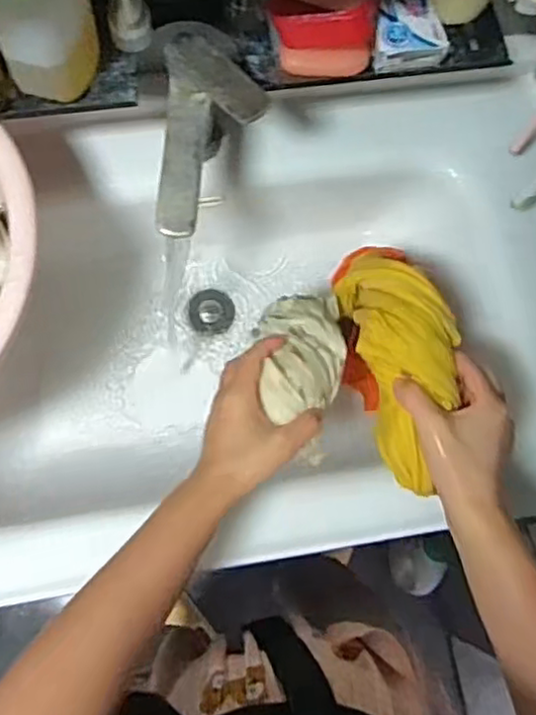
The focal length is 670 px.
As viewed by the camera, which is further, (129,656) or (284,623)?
(284,623)

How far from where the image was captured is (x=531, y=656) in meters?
0.481

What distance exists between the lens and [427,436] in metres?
0.529

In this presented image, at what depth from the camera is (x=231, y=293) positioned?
2.722 feet

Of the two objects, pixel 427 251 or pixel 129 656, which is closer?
pixel 129 656

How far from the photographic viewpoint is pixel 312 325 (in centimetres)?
59.8

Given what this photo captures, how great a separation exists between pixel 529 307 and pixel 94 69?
49.4 centimetres

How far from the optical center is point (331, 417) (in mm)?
797

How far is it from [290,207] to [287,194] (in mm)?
16

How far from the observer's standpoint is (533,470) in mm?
704

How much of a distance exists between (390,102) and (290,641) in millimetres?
539

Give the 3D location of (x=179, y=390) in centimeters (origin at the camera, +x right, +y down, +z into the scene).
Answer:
(-10.5, 3.3, 79.3)

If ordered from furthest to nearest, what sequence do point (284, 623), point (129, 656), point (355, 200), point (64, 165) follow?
point (355, 200) > point (64, 165) > point (284, 623) > point (129, 656)

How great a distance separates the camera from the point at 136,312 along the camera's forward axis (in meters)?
0.788

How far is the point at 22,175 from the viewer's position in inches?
21.11

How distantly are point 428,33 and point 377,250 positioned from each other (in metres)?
0.285

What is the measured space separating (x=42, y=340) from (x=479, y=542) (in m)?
0.500

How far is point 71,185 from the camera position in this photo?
72.1 cm

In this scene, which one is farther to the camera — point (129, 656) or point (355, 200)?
point (355, 200)

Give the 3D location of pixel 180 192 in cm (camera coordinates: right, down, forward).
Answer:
(-7.5, -14.3, 55.3)

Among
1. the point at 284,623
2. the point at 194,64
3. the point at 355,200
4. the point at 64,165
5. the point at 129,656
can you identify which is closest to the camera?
the point at 129,656

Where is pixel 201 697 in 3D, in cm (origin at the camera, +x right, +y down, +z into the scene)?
(-5.0, 23.5, 51.7)

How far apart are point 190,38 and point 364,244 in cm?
35.0
